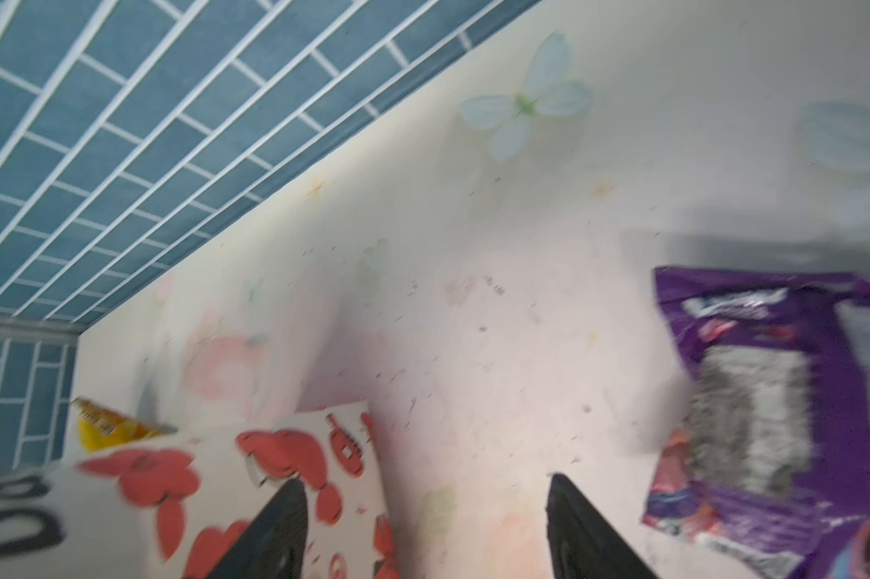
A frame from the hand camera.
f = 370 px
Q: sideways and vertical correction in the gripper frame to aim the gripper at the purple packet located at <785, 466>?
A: right: 6.2 in and down: 1.8 in
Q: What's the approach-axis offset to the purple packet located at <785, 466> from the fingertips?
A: 1.7 in
